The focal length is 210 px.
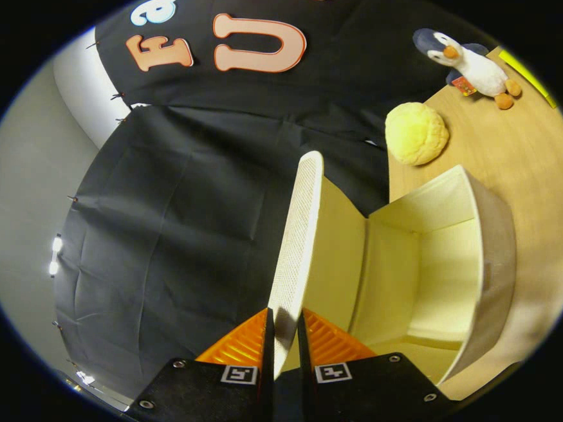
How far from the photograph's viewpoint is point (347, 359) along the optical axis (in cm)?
7.3

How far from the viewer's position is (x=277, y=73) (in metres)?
0.692

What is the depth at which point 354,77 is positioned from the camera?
61.6 cm

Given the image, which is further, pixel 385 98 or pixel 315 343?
pixel 385 98

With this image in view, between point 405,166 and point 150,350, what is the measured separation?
1.208 m

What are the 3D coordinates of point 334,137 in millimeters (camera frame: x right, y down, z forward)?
(264, -426, 977)

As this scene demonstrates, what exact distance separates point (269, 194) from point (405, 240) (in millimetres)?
658

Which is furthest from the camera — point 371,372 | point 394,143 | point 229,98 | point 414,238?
point 229,98

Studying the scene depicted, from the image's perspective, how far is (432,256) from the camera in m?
0.329

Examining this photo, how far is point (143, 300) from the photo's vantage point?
644 mm

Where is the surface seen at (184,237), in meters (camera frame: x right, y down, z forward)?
(-0.393, 0.117, 0.791)

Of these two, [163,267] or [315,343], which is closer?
[315,343]

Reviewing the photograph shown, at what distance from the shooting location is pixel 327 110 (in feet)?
2.903

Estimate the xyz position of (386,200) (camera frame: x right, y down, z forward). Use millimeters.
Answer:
(543, -70, 1002)

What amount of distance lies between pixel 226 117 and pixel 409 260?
1.070 metres

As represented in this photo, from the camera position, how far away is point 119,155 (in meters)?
0.888

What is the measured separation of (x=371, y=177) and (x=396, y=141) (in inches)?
23.48

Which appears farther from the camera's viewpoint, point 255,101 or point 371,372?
point 255,101

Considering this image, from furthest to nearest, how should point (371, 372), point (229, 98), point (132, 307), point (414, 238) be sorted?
point (229, 98)
point (132, 307)
point (414, 238)
point (371, 372)

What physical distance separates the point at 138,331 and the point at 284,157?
112.8cm

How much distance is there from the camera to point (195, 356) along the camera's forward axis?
0.589m

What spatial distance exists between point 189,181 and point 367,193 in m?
0.860

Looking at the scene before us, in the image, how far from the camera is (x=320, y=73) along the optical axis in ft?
2.107
